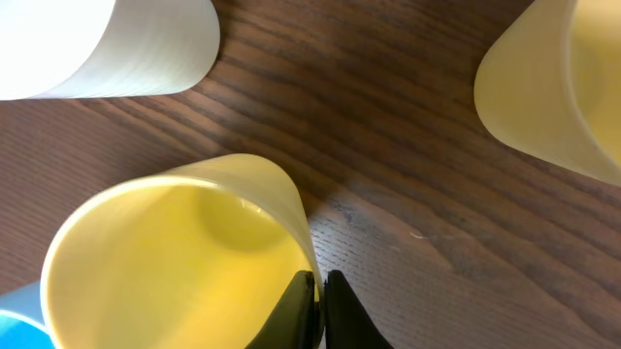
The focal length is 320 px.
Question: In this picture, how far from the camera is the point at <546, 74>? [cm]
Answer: 7.6

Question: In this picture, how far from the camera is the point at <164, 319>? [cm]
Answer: 11.9

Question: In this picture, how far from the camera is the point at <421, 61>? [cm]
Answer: 15.0

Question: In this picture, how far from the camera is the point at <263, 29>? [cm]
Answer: 15.7

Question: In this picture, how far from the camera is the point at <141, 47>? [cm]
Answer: 9.6

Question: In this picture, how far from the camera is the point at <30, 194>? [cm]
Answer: 18.6

